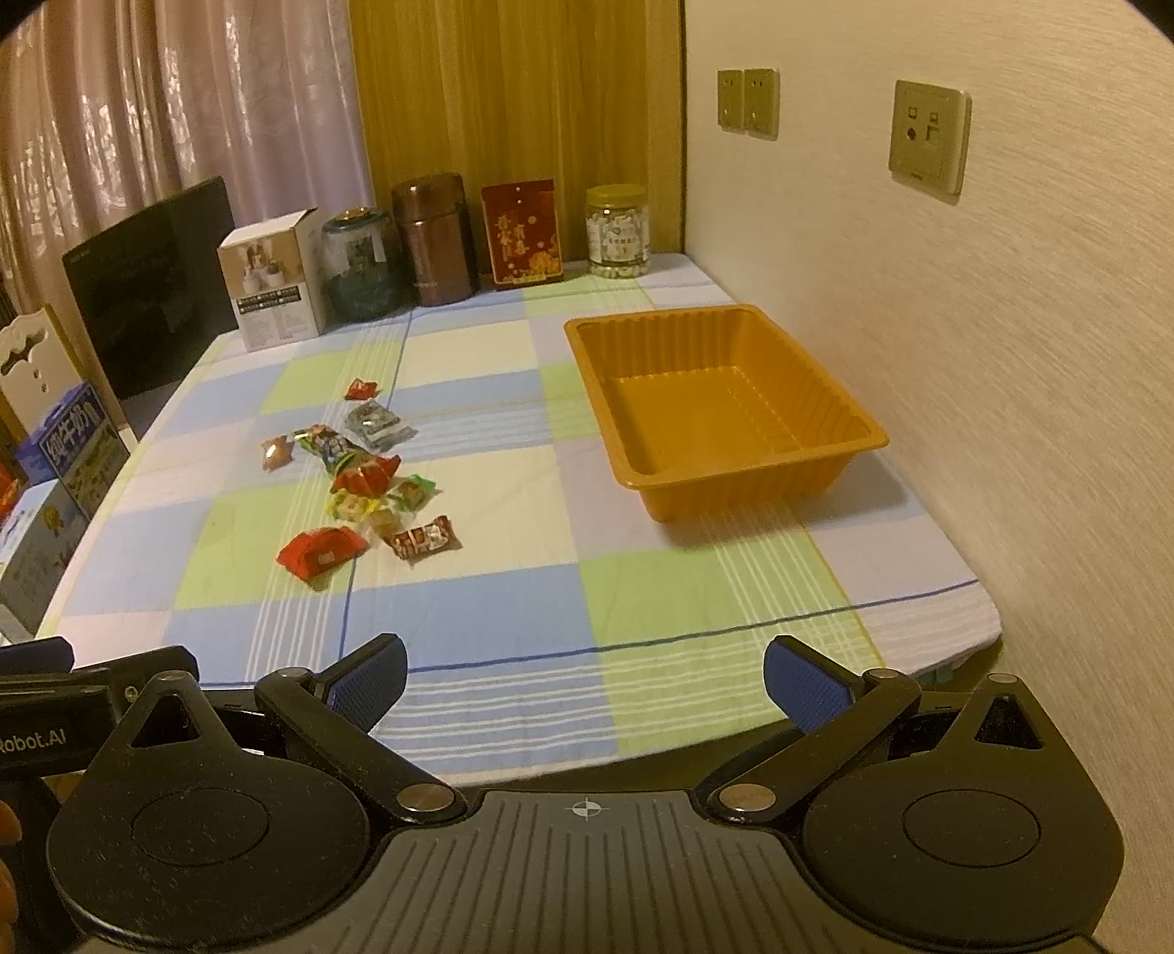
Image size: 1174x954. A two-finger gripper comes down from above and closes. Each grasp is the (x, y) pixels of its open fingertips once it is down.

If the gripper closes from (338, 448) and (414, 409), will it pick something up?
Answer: No

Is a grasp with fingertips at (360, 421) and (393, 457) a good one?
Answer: No

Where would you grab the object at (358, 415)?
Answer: [[340, 437], [401, 412]]

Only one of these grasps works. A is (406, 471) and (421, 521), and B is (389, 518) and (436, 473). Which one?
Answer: B

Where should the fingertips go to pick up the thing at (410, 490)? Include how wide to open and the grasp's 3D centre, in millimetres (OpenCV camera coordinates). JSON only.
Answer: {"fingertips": [[386, 522], [438, 470]], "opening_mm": 71, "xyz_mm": [-145, -11, 446]}

